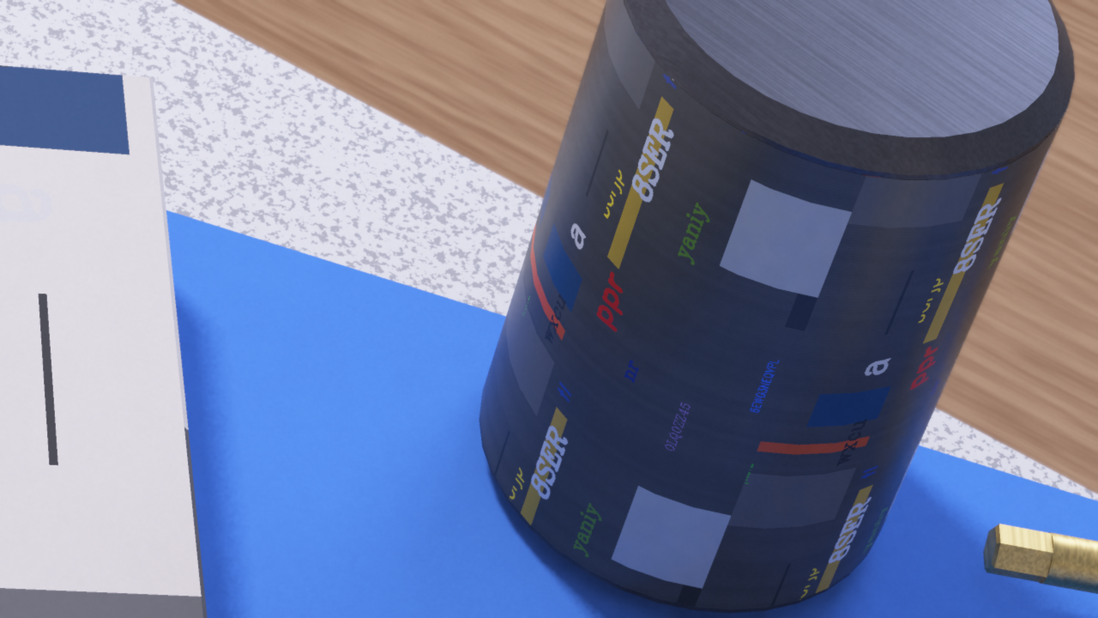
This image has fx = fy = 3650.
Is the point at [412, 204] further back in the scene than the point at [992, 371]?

no

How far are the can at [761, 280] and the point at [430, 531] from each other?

approx 0.088 m

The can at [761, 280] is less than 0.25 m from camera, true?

no

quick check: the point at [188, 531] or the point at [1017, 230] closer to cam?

The point at [188, 531] is nearer.

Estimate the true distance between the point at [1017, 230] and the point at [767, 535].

About 1.258 m apart.

